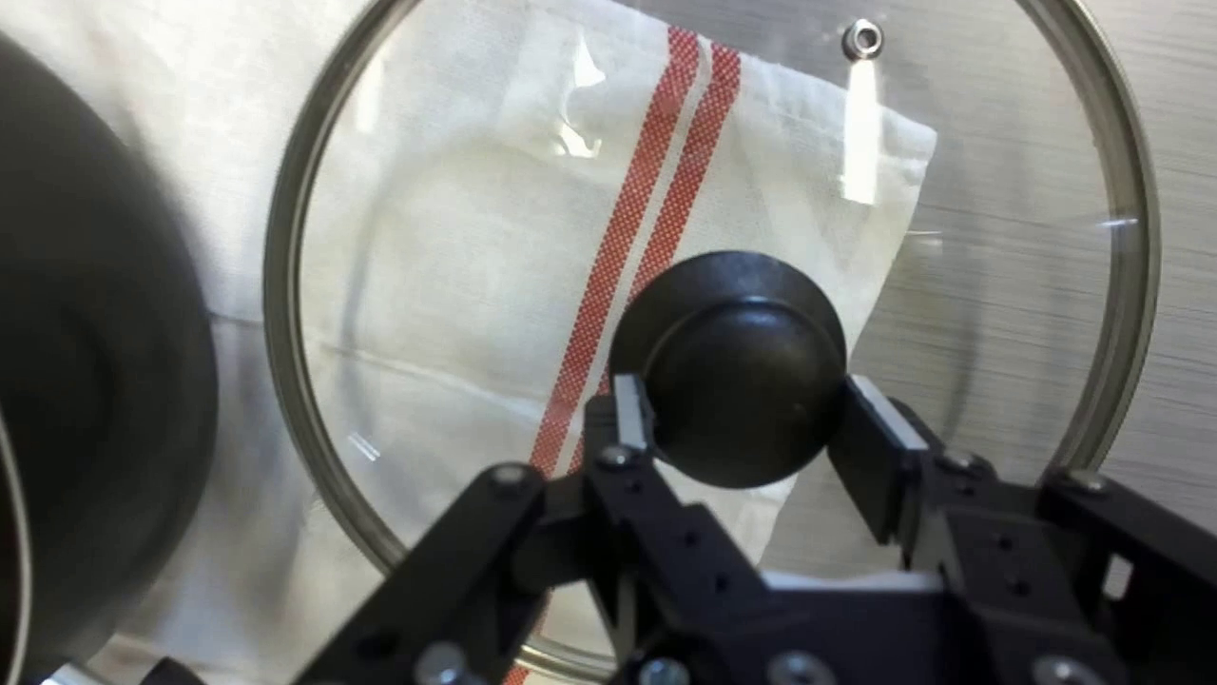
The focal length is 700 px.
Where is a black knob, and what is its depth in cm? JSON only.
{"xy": [747, 381], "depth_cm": 15.4}
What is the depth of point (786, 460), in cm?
16.2
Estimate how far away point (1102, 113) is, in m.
0.178
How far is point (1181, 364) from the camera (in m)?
0.238
